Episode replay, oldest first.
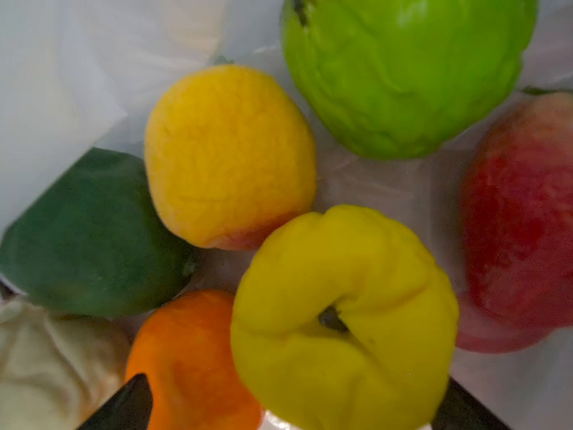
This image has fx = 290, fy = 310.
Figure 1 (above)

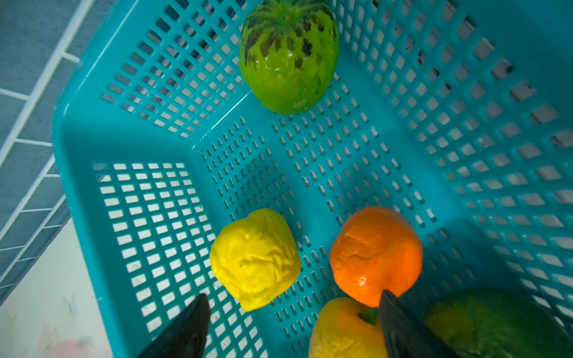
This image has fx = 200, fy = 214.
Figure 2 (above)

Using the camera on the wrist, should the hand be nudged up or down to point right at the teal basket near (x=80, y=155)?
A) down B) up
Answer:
B
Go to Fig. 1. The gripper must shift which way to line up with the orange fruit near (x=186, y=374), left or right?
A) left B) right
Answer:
A
